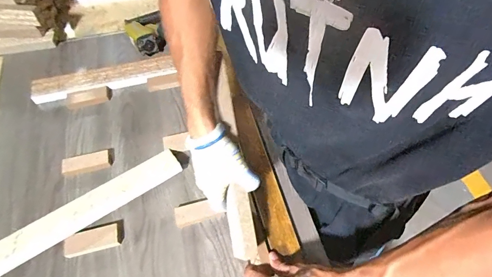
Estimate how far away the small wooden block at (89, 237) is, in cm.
50.5
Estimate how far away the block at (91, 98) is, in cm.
66.2
